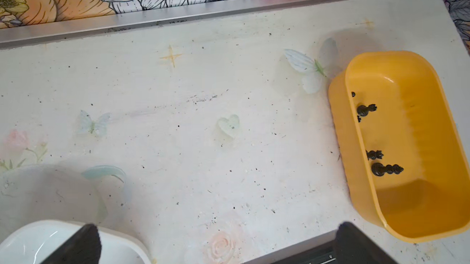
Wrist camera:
Is the yellow tub at (421, 202) on the gripper's right or left side?
right

How far does the arm still need to advance before the fingertips are even with the yellow tub at (421, 202)? I need it in cm. Just the number.
21.1

